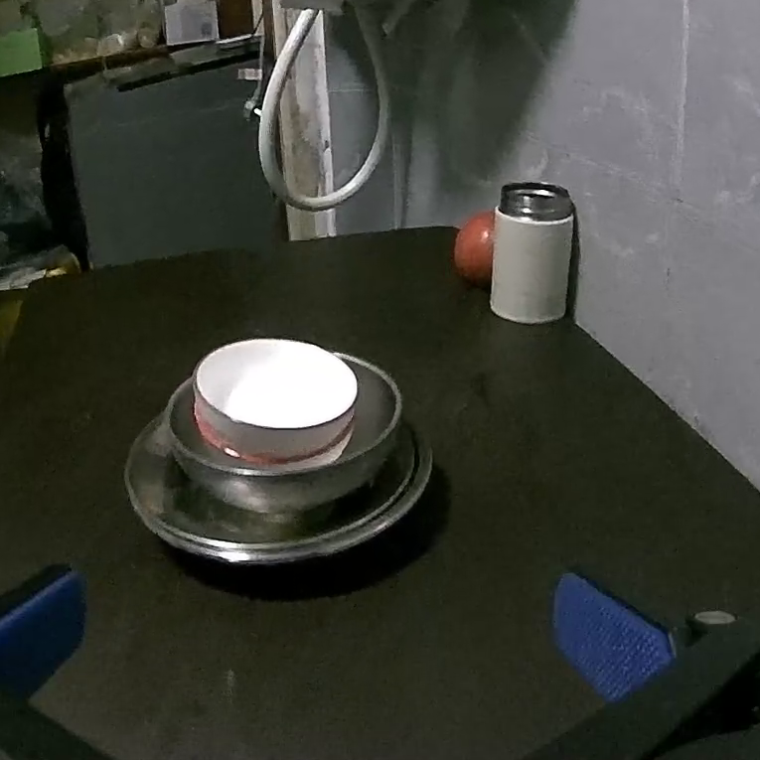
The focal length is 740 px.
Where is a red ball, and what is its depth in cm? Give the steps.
Position in the image: (472, 245)
Endpoints: (470, 283), (476, 214)
Apparent size = sqrt((476 - 470)^2 + (283 - 214)^2) = 69 px
True size ≈ 6.4 cm
Depth = focal length * true size / apparent size = 740 * 6.4 / 69 = 68.6 cm
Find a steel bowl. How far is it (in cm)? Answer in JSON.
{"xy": [262, 488], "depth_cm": 36.1}
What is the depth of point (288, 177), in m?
1.060
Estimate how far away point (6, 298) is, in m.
1.813
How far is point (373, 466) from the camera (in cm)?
37.0
